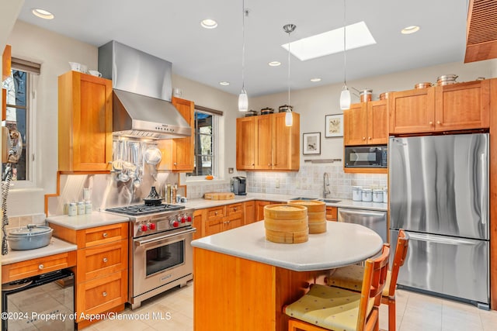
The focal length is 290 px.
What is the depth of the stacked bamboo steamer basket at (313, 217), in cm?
198.7
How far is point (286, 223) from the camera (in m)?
1.730
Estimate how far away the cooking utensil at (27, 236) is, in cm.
232.2
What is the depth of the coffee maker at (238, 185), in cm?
491.0
